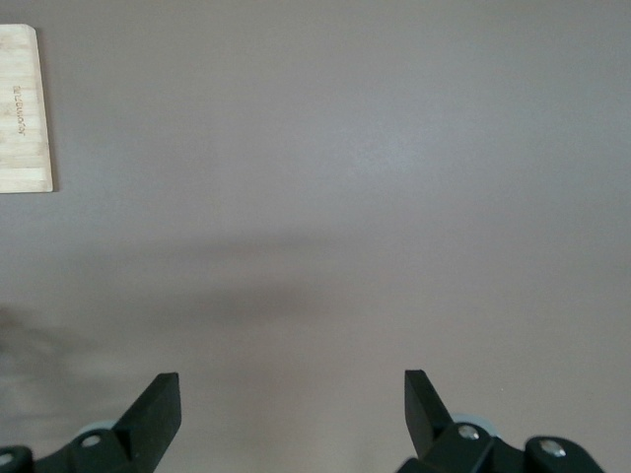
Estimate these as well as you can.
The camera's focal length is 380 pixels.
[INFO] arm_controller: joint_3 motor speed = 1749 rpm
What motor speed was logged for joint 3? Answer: The logged motor speed for joint 3 was 1749 rpm.
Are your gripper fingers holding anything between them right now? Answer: No, there is nothing between your gripper fingers.
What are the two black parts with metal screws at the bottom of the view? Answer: Your gripper's fingers
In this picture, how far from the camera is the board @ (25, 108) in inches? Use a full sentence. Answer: Relative to the camera, the board @ (25, 108) sits at a depth of 22.2 inches.
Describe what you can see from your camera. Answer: You are looking at a mostly empty, plain greyish surface with soft shadows and a faint bright patch of light. A pale wooden piece with small reddish markings is partly visible at the upper left. Your two black gripper fingers show at the bottom edge.
